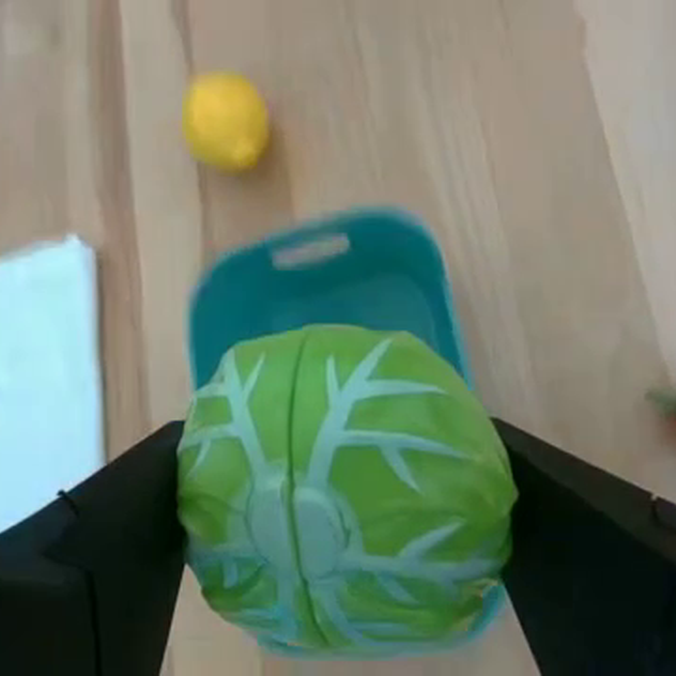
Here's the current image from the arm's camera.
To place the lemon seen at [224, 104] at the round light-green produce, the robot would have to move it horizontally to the right in the image.
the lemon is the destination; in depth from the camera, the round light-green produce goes farther
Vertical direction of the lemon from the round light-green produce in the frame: up
